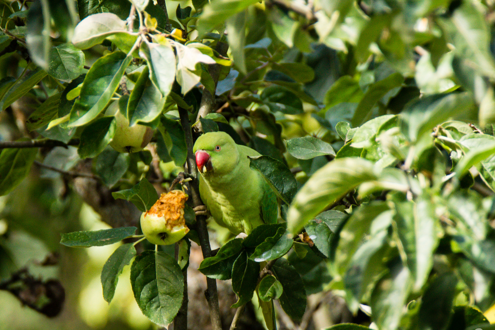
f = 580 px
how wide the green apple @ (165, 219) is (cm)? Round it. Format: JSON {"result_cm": 6}
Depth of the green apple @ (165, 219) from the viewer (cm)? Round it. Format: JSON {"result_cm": 54}
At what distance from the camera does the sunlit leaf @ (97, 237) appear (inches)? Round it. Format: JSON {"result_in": 21}
